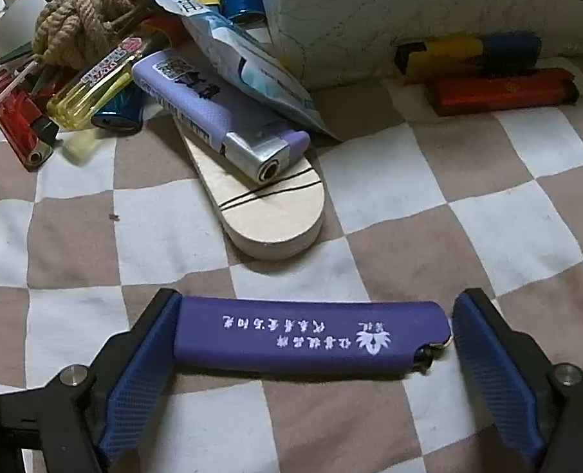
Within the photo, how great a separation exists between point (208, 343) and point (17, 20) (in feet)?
0.620

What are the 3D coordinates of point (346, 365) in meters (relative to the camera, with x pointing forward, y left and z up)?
(0.103, -0.014, -0.035)

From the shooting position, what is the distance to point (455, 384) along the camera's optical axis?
0.105 metres

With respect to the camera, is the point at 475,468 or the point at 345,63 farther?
the point at 345,63

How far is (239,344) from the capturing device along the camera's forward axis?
0.105 meters

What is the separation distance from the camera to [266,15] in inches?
6.83

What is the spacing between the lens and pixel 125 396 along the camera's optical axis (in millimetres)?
75

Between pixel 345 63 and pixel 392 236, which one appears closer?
pixel 392 236

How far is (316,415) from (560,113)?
0.163m

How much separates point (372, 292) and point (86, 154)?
12.6 centimetres

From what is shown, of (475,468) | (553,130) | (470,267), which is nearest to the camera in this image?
(475,468)

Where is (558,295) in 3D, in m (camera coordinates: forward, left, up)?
(0.112, -0.090, -0.023)

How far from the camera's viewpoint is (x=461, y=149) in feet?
0.462

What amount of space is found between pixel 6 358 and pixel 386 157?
16.0 cm

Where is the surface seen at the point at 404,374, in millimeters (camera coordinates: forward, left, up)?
(108, -32, -41)

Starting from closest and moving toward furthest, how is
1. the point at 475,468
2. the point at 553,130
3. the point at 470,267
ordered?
the point at 475,468 < the point at 470,267 < the point at 553,130

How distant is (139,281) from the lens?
12.4 cm

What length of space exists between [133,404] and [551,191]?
15.4 cm

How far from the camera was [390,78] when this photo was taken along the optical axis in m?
0.161

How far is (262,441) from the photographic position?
0.332 ft

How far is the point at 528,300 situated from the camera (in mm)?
113

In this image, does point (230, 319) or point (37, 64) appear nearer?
point (230, 319)

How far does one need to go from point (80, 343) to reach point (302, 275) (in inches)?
3.04
